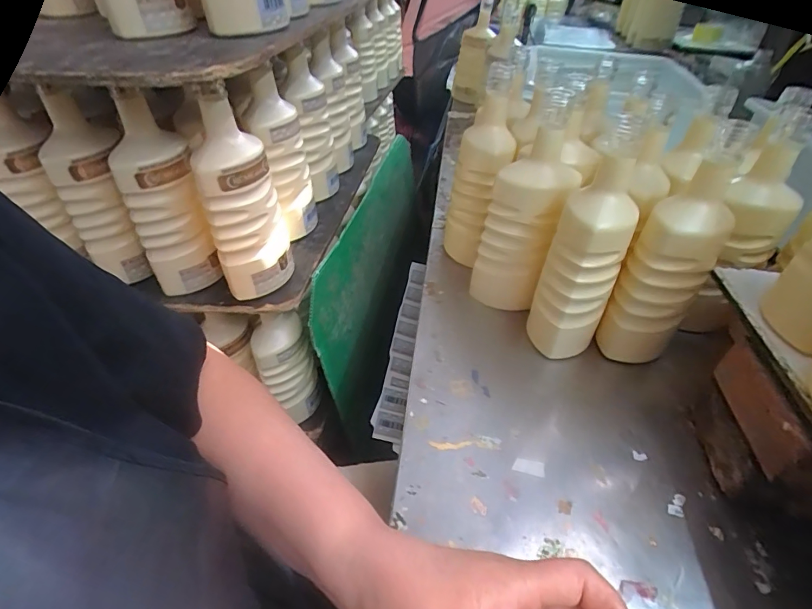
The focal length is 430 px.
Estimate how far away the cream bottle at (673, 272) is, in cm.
45.0
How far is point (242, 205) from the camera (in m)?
0.452
